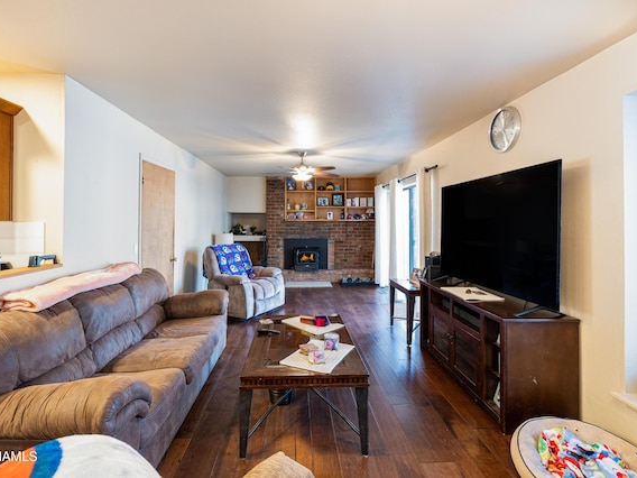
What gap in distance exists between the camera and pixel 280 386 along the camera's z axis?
1.83 m

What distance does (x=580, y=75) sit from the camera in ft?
7.28

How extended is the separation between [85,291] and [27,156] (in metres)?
1.12

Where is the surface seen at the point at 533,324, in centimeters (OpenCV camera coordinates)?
(137, 55, 216)

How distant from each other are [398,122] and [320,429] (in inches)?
114

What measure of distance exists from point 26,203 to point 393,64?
278 cm

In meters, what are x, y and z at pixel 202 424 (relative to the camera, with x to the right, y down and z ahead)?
(-0.77, 1.23, 2.17)

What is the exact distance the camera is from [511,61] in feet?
7.16

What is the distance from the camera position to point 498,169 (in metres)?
3.11

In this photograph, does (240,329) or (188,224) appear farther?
(188,224)

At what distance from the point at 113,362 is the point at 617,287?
10.3 ft

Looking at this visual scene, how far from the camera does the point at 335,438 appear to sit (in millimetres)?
2067

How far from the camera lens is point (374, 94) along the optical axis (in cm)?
272

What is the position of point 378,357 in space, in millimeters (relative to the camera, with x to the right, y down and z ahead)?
(598, 1189, 3355)

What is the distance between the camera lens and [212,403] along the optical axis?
2425 mm

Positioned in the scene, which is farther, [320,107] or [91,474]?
[320,107]

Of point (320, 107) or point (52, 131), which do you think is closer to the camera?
point (52, 131)

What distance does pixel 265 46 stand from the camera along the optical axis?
197cm

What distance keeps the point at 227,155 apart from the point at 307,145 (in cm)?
143

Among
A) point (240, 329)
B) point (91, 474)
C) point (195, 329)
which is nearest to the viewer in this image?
point (91, 474)

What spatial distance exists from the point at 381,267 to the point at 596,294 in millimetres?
4870

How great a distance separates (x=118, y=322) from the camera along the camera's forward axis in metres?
2.31

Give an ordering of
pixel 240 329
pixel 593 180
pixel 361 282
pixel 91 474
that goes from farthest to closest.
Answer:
pixel 361 282, pixel 240 329, pixel 593 180, pixel 91 474
